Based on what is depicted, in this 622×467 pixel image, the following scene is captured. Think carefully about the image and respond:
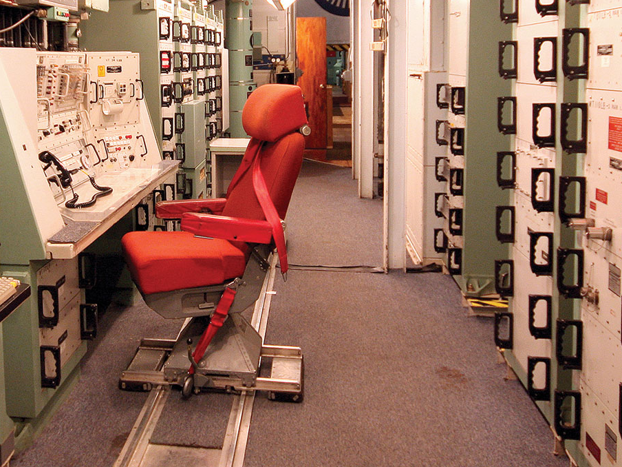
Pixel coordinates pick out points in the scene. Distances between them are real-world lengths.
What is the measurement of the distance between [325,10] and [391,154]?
27.6ft

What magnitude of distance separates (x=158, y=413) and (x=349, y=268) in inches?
111

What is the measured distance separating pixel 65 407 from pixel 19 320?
0.65 m

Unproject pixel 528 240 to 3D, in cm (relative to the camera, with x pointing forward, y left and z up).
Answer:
(344, -91, -3)

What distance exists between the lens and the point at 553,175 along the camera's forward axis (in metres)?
3.05

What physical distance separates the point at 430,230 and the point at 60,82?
2941 millimetres

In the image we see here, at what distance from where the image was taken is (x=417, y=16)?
5.68m

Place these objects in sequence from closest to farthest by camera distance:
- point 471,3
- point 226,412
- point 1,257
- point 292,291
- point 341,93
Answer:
point 1,257, point 226,412, point 471,3, point 292,291, point 341,93

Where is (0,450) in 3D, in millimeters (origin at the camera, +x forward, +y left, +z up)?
(2825, 1147, -800)

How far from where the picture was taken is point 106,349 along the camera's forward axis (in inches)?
166

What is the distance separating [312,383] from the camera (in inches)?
151

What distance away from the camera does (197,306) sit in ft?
11.6

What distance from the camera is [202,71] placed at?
7.84 metres

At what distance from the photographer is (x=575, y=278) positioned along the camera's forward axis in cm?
286

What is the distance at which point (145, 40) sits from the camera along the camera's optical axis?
5.63 meters

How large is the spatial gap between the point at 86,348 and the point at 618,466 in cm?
247

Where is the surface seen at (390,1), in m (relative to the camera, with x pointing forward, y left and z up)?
(5.89, -0.58, 1.72)

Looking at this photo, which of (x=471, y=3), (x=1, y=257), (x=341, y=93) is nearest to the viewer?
(x=1, y=257)

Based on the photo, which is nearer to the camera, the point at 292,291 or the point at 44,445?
the point at 44,445

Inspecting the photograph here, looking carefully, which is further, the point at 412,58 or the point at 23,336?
the point at 412,58

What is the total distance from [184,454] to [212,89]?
600 centimetres

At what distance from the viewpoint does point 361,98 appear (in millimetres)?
8702

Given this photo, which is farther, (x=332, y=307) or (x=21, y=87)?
(x=332, y=307)
